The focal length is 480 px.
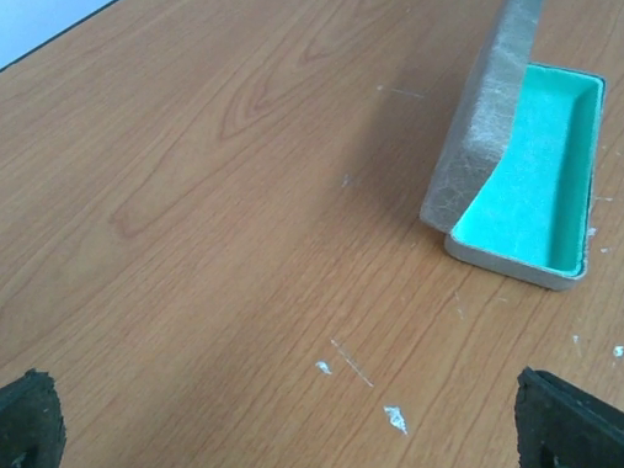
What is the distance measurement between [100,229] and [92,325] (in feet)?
0.201

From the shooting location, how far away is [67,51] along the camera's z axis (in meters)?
0.375

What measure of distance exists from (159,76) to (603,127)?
0.306 meters

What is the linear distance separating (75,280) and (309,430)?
0.482 feet

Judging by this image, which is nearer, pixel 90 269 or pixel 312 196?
pixel 90 269

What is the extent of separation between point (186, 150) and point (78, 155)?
73 millimetres

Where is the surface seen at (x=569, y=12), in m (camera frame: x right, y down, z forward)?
(0.203, -0.175, 0.389)

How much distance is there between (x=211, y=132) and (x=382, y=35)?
162mm

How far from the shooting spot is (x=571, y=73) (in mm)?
319

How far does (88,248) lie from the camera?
0.871 feet

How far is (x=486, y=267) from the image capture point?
253mm

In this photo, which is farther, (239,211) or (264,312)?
(239,211)

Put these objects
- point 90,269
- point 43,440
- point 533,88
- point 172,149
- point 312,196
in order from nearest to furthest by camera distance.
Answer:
1. point 43,440
2. point 90,269
3. point 312,196
4. point 172,149
5. point 533,88

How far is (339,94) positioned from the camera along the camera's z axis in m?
0.337

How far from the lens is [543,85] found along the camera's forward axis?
32.6 centimetres

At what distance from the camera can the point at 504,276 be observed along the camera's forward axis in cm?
25.4

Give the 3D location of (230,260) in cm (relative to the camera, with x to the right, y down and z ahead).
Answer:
(-4.4, 1.4, 26.0)

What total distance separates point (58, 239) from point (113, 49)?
18.4 cm

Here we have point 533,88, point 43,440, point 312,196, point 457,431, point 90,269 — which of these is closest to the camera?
point 43,440

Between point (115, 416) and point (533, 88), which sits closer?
point (115, 416)

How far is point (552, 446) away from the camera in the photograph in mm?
82

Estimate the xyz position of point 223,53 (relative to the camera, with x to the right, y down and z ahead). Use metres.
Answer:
(-0.069, -0.140, 0.367)

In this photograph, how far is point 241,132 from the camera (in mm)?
317
